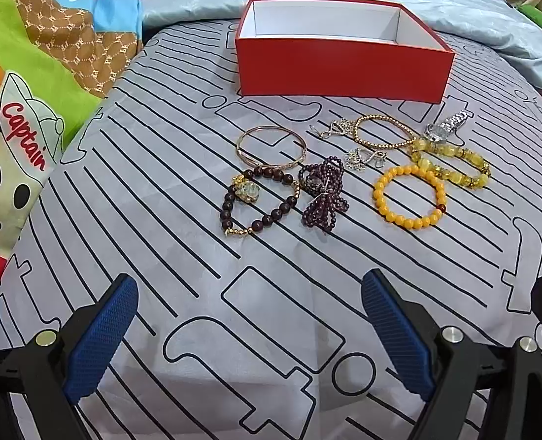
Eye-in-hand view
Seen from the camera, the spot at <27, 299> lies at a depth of 17.2 cm.
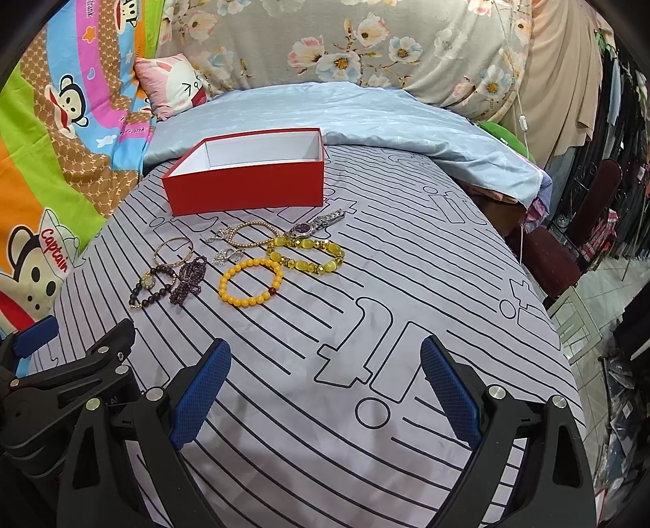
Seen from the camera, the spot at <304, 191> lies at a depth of 31.9 cm.
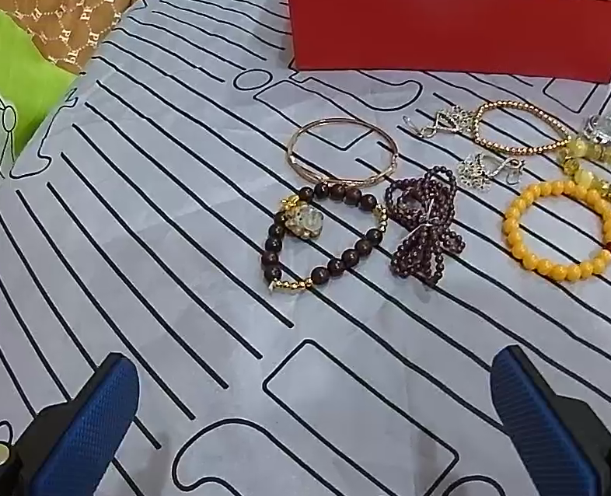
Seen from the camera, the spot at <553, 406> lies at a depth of 8.3 cm.
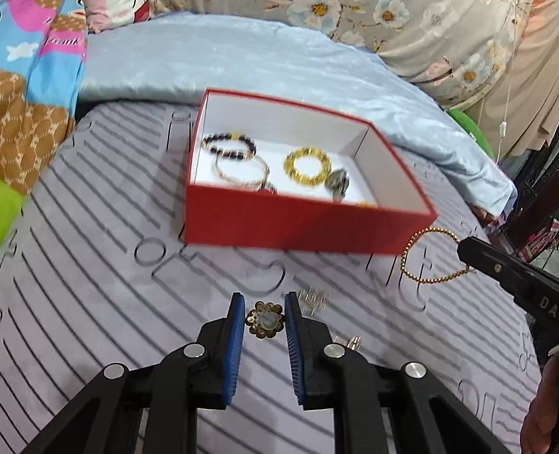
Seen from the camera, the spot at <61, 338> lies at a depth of 12.6 cm.
